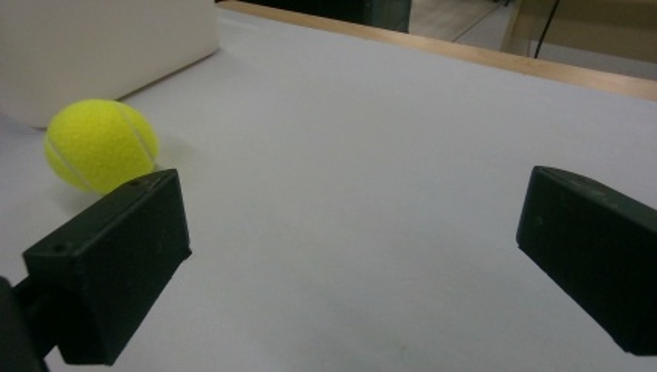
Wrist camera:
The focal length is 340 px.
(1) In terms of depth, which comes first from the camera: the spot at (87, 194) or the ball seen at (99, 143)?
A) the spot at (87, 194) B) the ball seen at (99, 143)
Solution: B
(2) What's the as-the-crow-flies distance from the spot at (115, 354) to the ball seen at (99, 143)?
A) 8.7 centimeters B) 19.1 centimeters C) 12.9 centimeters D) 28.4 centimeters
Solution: B
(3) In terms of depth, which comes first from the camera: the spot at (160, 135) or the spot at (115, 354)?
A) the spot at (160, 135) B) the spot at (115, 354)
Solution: B
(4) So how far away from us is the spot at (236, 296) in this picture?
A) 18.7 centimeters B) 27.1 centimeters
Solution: A
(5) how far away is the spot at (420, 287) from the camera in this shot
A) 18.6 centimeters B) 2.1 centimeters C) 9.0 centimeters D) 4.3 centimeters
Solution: A
